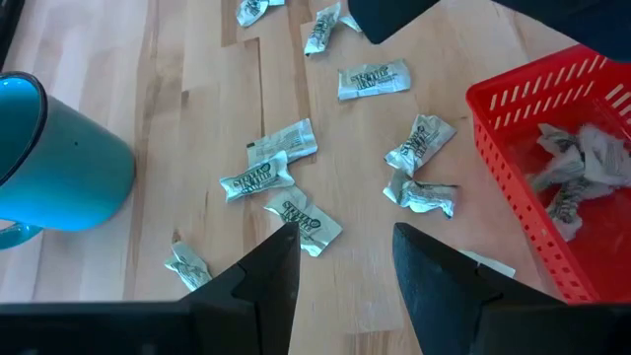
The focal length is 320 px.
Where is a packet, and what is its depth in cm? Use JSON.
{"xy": [290, 205], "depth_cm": 24.8}
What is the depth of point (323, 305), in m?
0.220
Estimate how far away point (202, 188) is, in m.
0.277
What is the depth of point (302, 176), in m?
0.259
